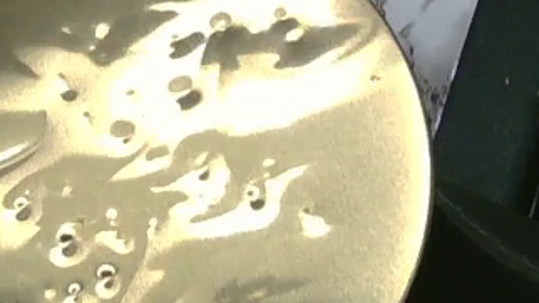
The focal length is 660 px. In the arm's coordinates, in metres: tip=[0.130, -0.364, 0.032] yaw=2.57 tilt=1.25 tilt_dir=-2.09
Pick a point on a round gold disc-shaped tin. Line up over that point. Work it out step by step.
Round gold disc-shaped tin: at (149, 171)
Going straight down, the gripper lands at: (172, 157)
Error right in the image ≈ 0.009 m (measured parallel to the ground, though from here the point appears left of the landing spot)
Error up in the image ≈ -0.017 m
Image right, in the arm's axes = (cos(yaw), sin(yaw)) = (cos(2.57), sin(2.57)) = (-0.841, 0.541)
Image up, in the arm's axes = (-sin(yaw), cos(yaw)) = (-0.541, -0.841)
Move = error right × image right + error up × image up = 0.009 × (-0.841, 0.541) + (-0.017) × (-0.541, -0.841) = (0.002, 0.019) m
Goal = tip + move = (0.130, -0.364) + (0.002, 0.019) = (0.132, -0.345) m
Distance to move = √(0.002² + 0.019²) = 0.019 m
Already lined up (within 0.02 m)? 0.019 < 0.02, so yes
